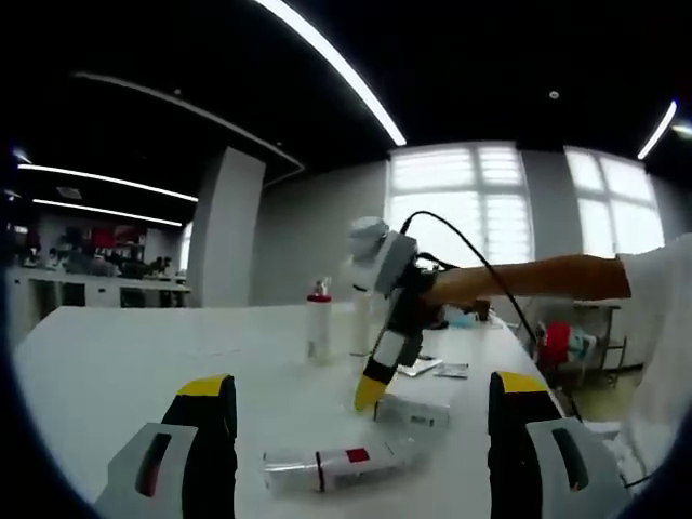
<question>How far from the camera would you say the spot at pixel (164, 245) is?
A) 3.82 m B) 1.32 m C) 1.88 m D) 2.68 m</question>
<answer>A)</answer>
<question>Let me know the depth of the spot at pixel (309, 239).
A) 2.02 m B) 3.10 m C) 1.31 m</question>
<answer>B)</answer>
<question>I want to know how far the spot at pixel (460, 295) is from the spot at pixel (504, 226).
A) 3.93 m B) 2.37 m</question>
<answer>B)</answer>
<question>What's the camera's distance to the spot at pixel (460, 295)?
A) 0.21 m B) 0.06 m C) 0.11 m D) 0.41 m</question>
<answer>A)</answer>
